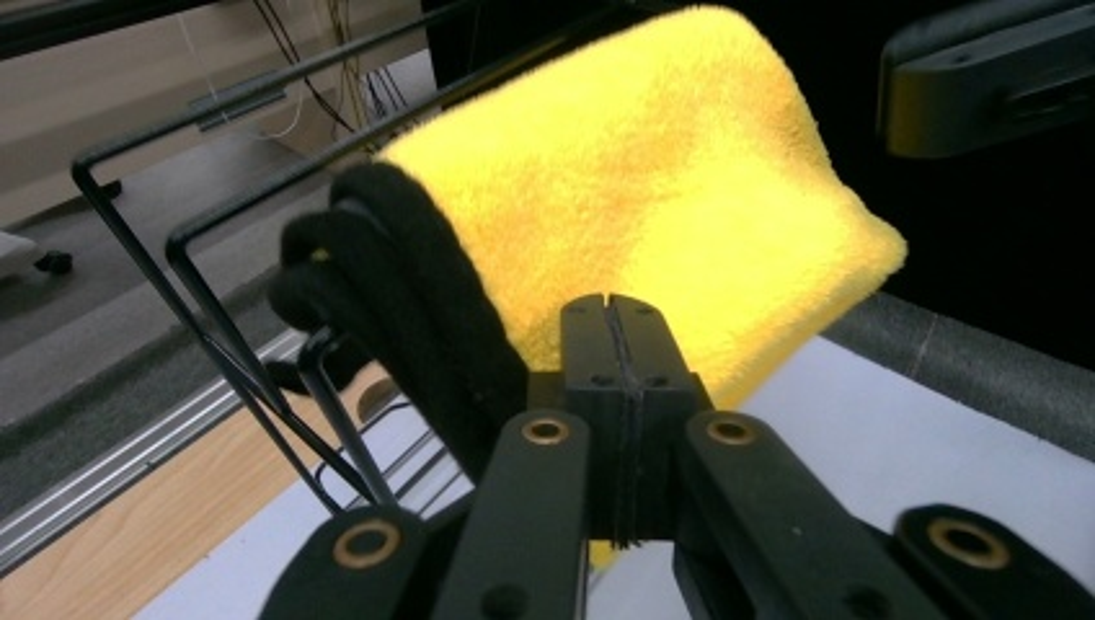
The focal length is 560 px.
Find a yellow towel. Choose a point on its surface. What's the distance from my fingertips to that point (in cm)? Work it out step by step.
Where the fingertips would meet: at (595, 347), depth ≈ 11.4 cm
Yellow towel: at (628, 176), depth ≈ 13.6 cm
Forward = object depth − fingertip depth = 13.6 − 11.4 = 2.2 cm
Right of the fingertips ≈ 1.0 cm
Down from the fingertips ≈ -4.0 cm
Distance = √(forward² + right² + down²) = √(2.2² + 1.0² + (-4.0)²) = 4.7 cm
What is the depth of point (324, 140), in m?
1.590
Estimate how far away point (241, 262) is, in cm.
144.0
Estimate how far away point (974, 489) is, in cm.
35.9
